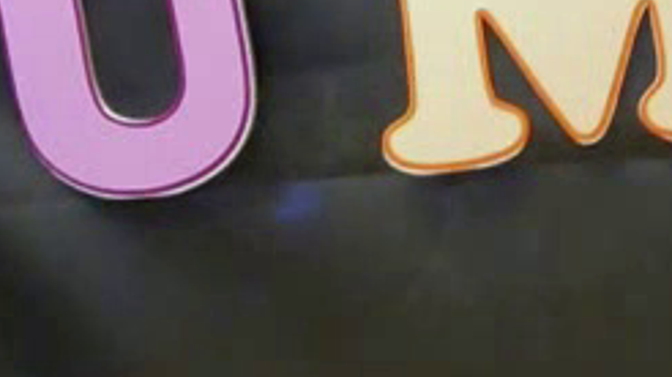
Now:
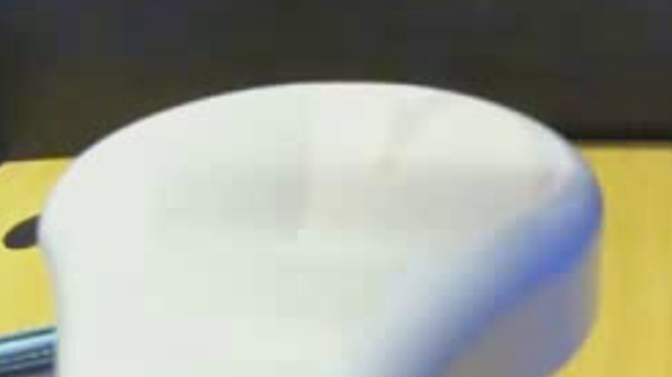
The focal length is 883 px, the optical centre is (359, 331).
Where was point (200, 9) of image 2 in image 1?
[302, 364]
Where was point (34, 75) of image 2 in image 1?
out of view
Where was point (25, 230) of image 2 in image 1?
out of view
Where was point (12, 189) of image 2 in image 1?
out of view
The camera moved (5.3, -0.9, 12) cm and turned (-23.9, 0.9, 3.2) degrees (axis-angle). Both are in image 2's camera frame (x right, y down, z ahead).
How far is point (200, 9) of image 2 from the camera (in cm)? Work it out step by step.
In image 1: (302, 364)
Lens distortion: too large to triangulate
Depth ~ 66.2 cm
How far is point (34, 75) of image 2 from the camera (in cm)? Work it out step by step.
In image 1: out of view, so can't triangulate
Depth ~ 74.2 cm
